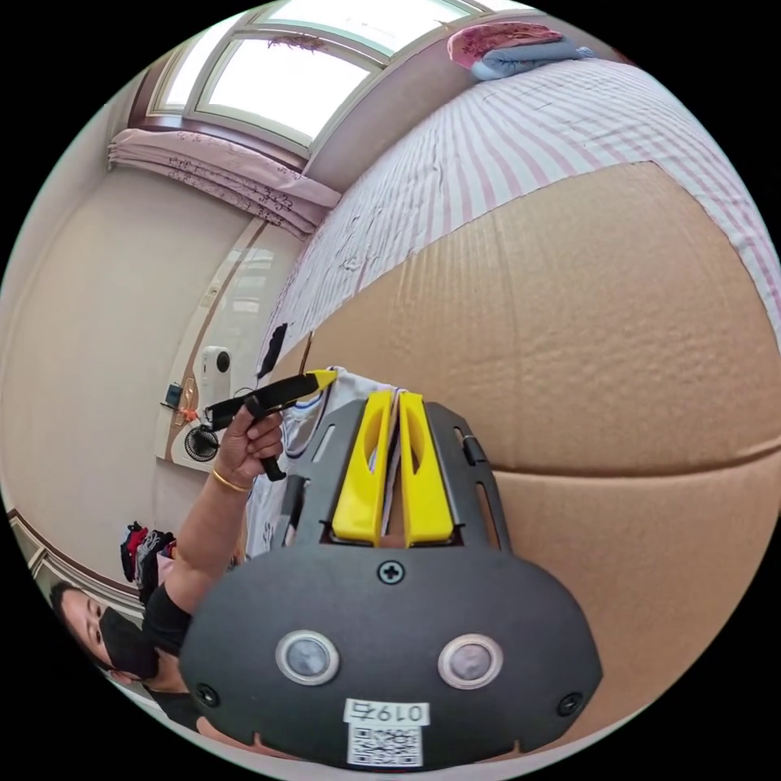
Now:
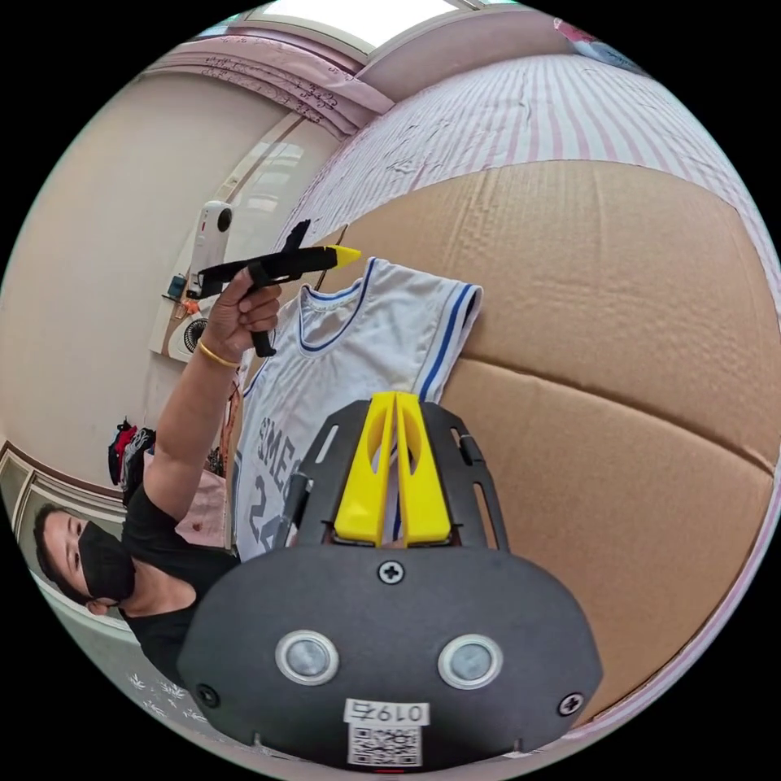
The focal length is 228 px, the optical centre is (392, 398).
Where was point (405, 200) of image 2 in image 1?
[353, 301]
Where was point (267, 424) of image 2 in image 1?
[268, 529]
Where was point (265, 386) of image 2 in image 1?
[263, 492]
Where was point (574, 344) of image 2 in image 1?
[497, 426]
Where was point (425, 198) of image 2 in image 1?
[364, 300]
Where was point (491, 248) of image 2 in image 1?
[415, 344]
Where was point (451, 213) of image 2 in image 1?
[383, 313]
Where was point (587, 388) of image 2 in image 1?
[517, 468]
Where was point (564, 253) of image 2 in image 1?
[476, 330]
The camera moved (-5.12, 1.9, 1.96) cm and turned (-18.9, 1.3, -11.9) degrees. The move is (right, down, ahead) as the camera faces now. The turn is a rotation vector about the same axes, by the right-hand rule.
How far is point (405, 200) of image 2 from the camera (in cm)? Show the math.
In image 1: (353, 301)
Lens distortion: too large to triangulate
Depth by eye ≈ 26.5 cm
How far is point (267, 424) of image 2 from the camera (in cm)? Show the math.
In image 1: (268, 529)
Lens distortion: too large to triangulate
Depth by eye ≈ 43.9 cm
